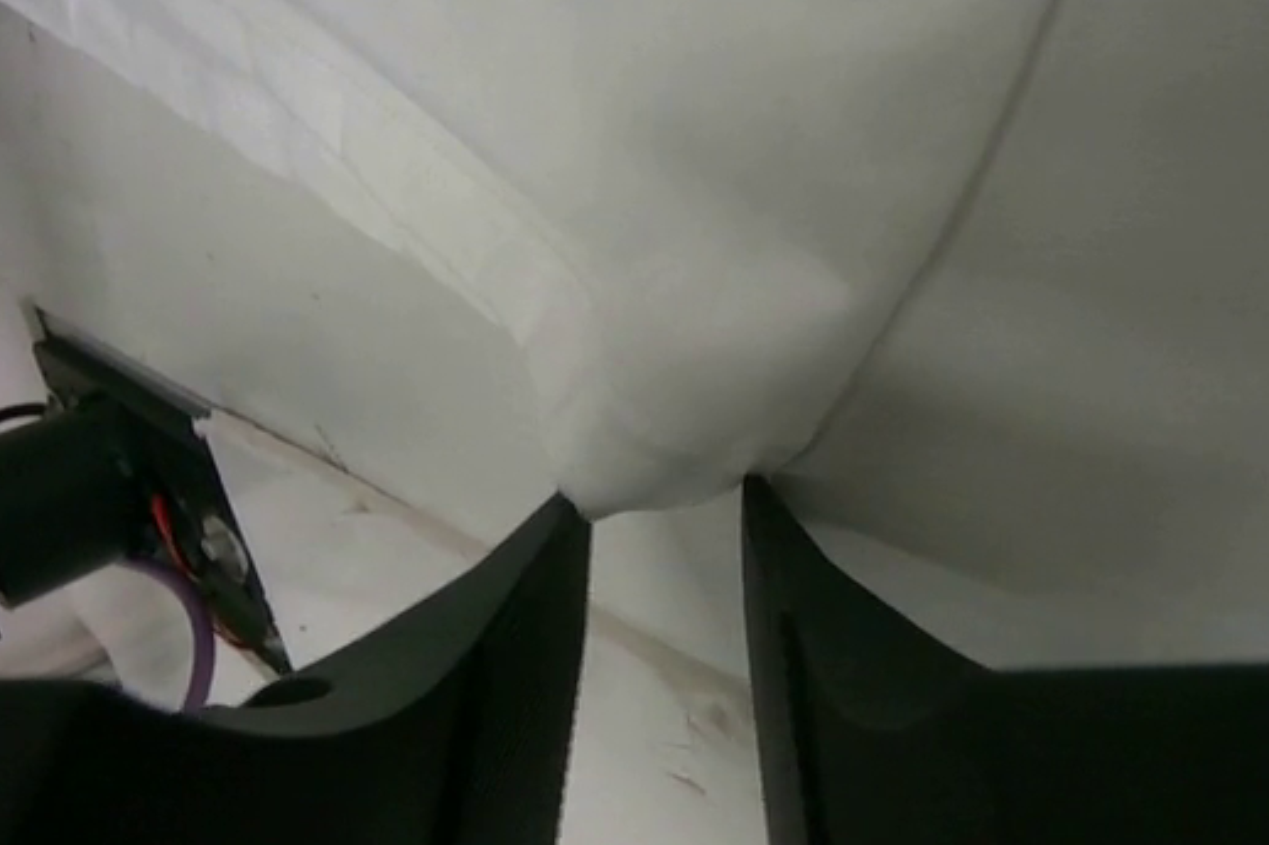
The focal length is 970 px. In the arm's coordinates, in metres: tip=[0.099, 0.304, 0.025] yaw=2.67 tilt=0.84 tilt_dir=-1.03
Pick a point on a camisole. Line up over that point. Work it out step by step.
Camisole: at (717, 148)
Spot straight below the gripper: (676, 492)
Gap right in the image ~ 0.002 m
Gap up in the image ~ 0.053 m
Image right, in the arm's axes = (cos(yaw), sin(yaw)) = (cos(2.67), sin(2.67)) = (-0.891, 0.454)
Image up, in the arm's axes = (-sin(yaw), cos(yaw)) = (-0.454, -0.891)
Move = gap right * image right + gap up * image up = 0.002 * (-0.891, 0.454) + 0.053 * (-0.454, -0.891) = (-0.026, -0.046) m
Goal = tip + move = (0.099, 0.304) + (-0.026, -0.046) = (0.073, 0.258) m
Length of the move = sqrt((-0.026)**2 + (-0.046)**2) = 0.053 m
Lined up to begin with (within 0.02 m)? 0.053 >= 0.02, so no
